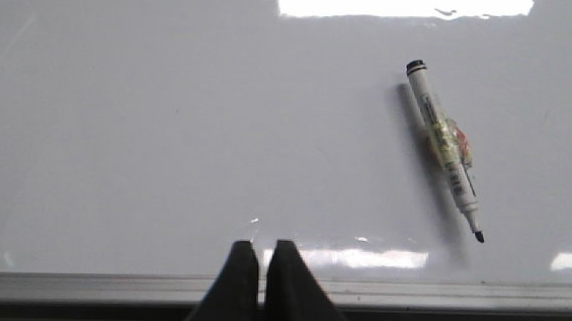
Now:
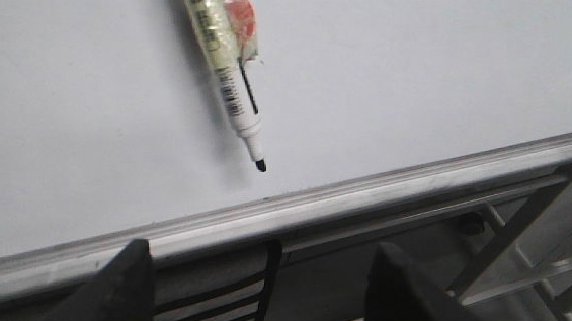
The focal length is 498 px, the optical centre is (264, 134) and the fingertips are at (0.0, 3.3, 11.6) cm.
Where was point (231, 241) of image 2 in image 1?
[456, 307]
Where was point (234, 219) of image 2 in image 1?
[457, 290]
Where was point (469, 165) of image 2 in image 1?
out of view
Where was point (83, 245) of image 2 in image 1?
[350, 282]
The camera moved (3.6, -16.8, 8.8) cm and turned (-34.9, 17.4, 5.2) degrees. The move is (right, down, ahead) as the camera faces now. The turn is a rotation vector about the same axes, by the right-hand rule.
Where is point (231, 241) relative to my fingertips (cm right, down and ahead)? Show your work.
In image 1: (456, 307)
Lens distortion: small
With the camera's turn undone = (456, 307) rotated by (34.9, -17.4, -5.2) degrees = (291, -20)
Parallax in y = -20 − 241 = -261 px
Pixels from centre = -20 − 134 = -154 px
Depth = (focal length × move down − pixels from centre × move ahead) ÷ parallax = (498 × (-16.8) − (-154) × 8.8) ÷ (-261) = (-8366.4 − (-1355.2)) ÷ (-261) = -7011.2 ÷ (-261) = 26.9 cm
Right of the camera = (x − centre x) × depth ÷ focal length = (231 − 264) × 26.9 ÷ 498 = -1.8 cm
Down from the camera = (y − centre y) × depth ÷ focal length = (241 − 134) × 26.9 ÷ 498 = 5.8 cm
Offset = (right, down, depth) − fingertips = (-1.8, 5.8, 26.9) − (0.0, 3.3, 11.6) = (-1.8, 2.5, 15.3) cm
Between the fingers? no
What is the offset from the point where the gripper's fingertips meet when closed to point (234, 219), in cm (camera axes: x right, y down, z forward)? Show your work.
In image 1: (457, 290)
Lens distortion: small
With the camera's turn undone = (457, 290) rotated by (34.9, -17.4, -5.2) degrees = (292, -36)
Parallax in y = -36 − 219 = -255 px
Pixels from centre = -36 − 134 = -170 px
Depth = (focal length × move down − pixels from centre × move ahead) ÷ parallax = (498 × (-16.8) − (-170) × 8.8) ÷ (-255) = (-8366.4 − (-1496)) ÷ (-255) = -6870.4 ÷ (-255) = 26.9 cm
Right of the camera = (x − centre x) × depth ÷ focal length = (234 − 264) × 26.9 ÷ 498 = -1.6 cm
Down from the camera = (y − centre y) × depth ÷ focal length = (219 − 134) × 26.9 ÷ 498 = 4.6 cm
Offset = (right, down, depth) − fingertips = (-1.6, 4.6, 26.9) − (0.0, 3.3, 11.6) = (-1.6, 1.3, 15.3) cm
Between the fingers? no
